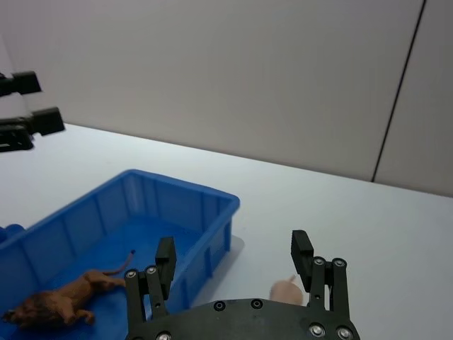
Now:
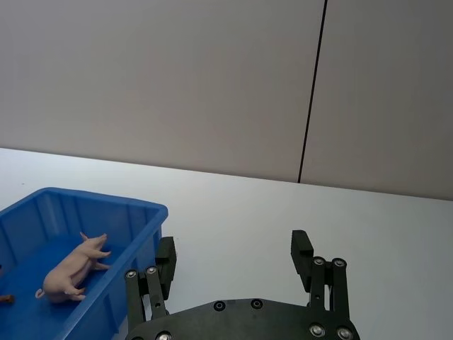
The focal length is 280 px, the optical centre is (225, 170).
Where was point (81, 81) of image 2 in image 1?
[161, 68]
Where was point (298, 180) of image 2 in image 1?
[372, 180]
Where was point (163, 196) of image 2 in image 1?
[231, 184]
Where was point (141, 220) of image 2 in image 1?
[214, 208]
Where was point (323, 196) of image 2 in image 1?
[402, 200]
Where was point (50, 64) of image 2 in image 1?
[135, 52]
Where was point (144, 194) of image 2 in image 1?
[213, 181]
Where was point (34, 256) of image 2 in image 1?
[119, 230]
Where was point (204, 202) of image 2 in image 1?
[271, 195]
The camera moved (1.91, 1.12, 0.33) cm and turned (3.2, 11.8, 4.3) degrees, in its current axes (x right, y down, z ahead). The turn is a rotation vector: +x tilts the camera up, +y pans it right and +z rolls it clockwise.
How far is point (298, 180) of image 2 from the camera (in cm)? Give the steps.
In image 1: (372, 180)
Lens distortion: small
Corrected for the turn = (372, 180) rotated by (-3.2, -11.8, -4.3) degrees = (306, 186)
Disparity in x = 306 - 298 = 8 px, too small to triangulate
Estimated depth: about 54.3 cm
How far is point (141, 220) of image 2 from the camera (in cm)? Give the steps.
In image 1: (214, 208)
Lens distortion: small
Corrected for the turn = (214, 208) rotated by (-3.2, -11.8, -4.3) degrees = (158, 228)
Disparity in x = 158 - 141 = 17 px
Pixels from centre = 158 - 225 = -67 px
Depth = (focal length * move right - pixels from centre * move ahead) / disparity = (280 * 1.91 - (-67) * 0.33) / 17 = (534.8 - (-22.11)) / 17 = 556.91 / 17 = 32.8 cm
